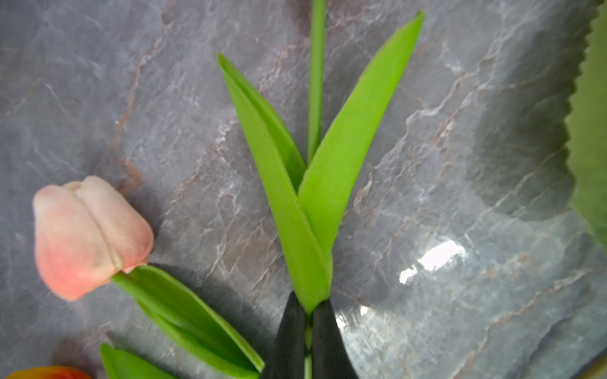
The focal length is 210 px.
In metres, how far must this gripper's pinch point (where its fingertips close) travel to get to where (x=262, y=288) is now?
0.022

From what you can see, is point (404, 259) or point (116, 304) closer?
point (404, 259)

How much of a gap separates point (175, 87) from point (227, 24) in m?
0.034

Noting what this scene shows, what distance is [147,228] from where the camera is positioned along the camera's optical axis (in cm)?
9.5

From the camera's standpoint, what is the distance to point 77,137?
0.342ft

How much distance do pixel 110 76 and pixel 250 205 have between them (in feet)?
0.278

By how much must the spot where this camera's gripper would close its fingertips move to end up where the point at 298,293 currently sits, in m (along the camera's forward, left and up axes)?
(-0.016, 0.003, 0.012)

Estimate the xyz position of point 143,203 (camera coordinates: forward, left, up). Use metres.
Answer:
(0.104, 0.079, -0.009)

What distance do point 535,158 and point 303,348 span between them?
102mm

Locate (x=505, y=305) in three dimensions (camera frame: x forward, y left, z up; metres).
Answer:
(0.086, -0.081, -0.046)

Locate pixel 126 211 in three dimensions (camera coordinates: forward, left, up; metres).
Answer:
(0.091, 0.077, -0.011)

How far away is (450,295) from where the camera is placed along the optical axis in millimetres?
88

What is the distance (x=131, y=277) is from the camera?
93 millimetres

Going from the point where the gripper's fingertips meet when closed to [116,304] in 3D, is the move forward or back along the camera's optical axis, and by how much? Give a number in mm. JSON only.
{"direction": "forward", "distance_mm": 19}

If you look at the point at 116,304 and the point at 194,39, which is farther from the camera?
the point at 116,304

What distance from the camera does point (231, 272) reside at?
102 millimetres

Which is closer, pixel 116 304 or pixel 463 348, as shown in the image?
pixel 463 348

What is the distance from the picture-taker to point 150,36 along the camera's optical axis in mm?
92

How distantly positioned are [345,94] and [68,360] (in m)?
0.205

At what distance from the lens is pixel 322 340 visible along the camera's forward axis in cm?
6.6

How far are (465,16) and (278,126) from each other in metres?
0.075

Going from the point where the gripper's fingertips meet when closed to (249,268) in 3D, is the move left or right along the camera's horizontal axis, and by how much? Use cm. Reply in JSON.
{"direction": "left", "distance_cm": 2.7}

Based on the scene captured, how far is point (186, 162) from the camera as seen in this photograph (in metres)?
0.097

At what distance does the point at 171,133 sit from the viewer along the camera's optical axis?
0.317 feet
